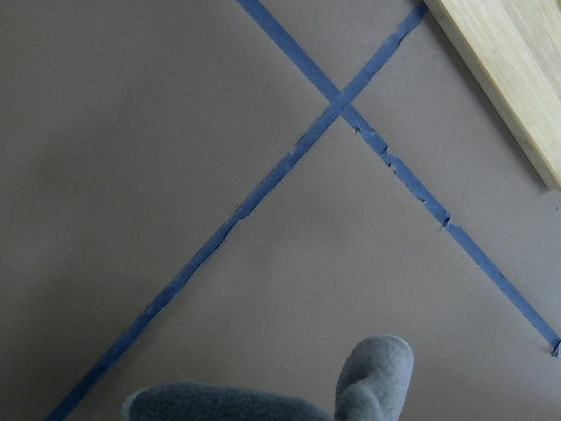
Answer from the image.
Prompt: Can you measure the surface at (518, 43) to the surface at (387, 289)?
Response: 195 mm

Prompt: what is distance of the surface at (214, 306) to the camera
Response: 353 mm

Prompt: I need the actual distance from the surface at (214, 306) to the surface at (463, 257), not the on-screen one.
Response: 197 mm

Prompt: Is the surface at (463, 257) less than 200 mm out from the lens?
Response: no

Prompt: For this image, determine the depth of the surface at (474, 24).
Response: 345 mm

Prompt: Give me the depth of the surface at (300, 220).
Response: 356 mm

